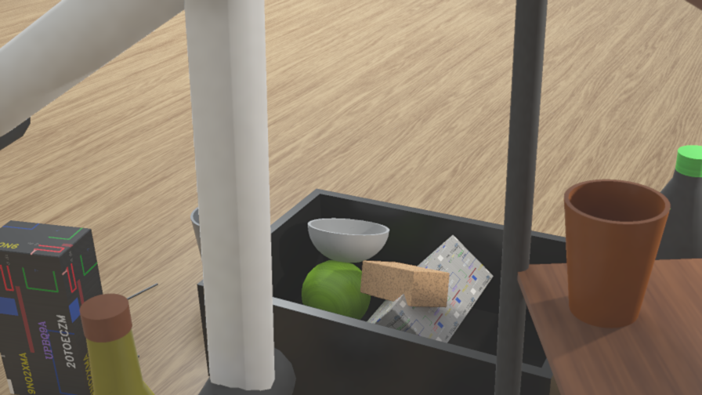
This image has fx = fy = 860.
Answer this for the image: the spot at pixel (189, 190) closer to the camera than the bowl at pixel (347, 243)? Reply YES or NO.
Answer:
NO.
From the viewpoint of this shot, is the cup at pixel (611, 248) under 30 centimetres away? Reply YES or NO.
Answer:
NO.
Is it more than 190 centimetres from the camera to the box at pixel (46, 307)? Reply YES or NO.
Answer:
NO.
